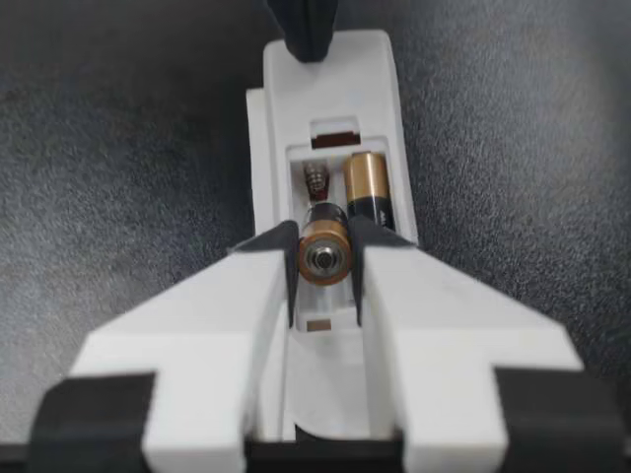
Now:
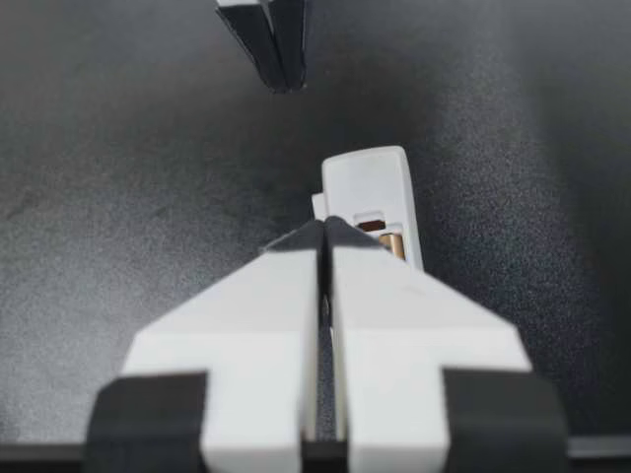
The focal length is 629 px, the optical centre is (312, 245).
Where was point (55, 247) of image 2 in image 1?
out of view
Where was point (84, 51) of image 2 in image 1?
out of view
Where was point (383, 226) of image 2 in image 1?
[356, 140]
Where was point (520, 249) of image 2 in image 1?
[549, 198]
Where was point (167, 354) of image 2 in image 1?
on the gripper
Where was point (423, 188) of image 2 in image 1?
[412, 97]
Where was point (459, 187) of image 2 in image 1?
[466, 101]
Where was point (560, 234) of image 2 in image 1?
[608, 180]
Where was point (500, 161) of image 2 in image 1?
[526, 69]
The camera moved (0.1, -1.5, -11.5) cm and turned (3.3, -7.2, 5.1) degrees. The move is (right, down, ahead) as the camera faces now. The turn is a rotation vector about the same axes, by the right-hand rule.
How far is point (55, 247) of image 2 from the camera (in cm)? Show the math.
Match in image 1: out of view, so can't triangulate
Estimated depth ≈ 37.9 cm
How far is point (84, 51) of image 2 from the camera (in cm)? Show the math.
Match in image 1: out of view, so can't triangulate
Estimated depth ≈ 44.1 cm
